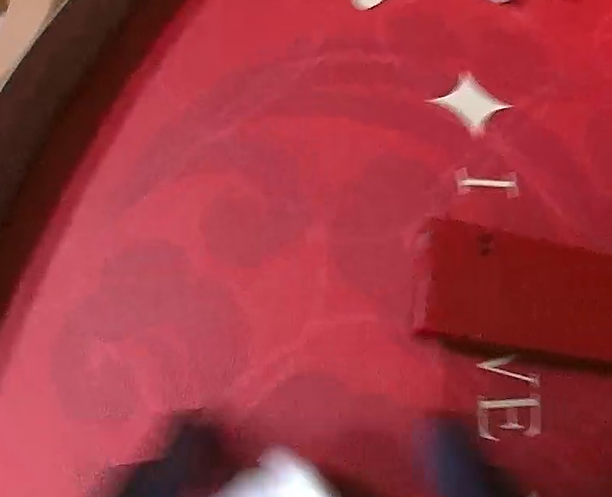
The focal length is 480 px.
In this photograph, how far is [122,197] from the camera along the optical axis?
5.71 inches

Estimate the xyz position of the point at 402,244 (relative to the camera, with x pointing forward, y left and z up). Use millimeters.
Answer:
(138, -28, 1)

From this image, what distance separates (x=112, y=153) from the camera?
0.15 metres

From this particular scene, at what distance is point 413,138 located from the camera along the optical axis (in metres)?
0.15

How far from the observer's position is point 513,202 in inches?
5.65

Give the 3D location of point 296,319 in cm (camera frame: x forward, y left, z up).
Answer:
(13.1, 0.3, -1.9)

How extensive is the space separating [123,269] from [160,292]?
0.57 inches

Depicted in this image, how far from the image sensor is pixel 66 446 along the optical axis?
11.8cm

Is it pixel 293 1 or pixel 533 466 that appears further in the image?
pixel 293 1

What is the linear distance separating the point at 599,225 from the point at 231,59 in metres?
0.14

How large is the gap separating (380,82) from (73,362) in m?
0.13

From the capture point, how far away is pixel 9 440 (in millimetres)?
118

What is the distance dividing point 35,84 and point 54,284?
2.63 inches

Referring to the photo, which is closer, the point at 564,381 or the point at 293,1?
the point at 564,381

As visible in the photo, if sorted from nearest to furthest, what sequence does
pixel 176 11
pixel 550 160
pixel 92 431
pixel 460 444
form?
pixel 460 444, pixel 92 431, pixel 550 160, pixel 176 11

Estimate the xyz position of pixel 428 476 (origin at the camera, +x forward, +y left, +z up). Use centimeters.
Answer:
(11.5, -3.3, -6.0)

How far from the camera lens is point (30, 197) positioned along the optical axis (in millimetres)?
146

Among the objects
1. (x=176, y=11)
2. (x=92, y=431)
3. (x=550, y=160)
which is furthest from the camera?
(x=176, y=11)

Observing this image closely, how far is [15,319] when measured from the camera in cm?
13.2

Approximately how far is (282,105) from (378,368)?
0.09m

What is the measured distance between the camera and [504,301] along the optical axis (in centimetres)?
12.2

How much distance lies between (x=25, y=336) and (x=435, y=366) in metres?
0.12

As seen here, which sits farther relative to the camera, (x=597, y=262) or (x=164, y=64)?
(x=164, y=64)
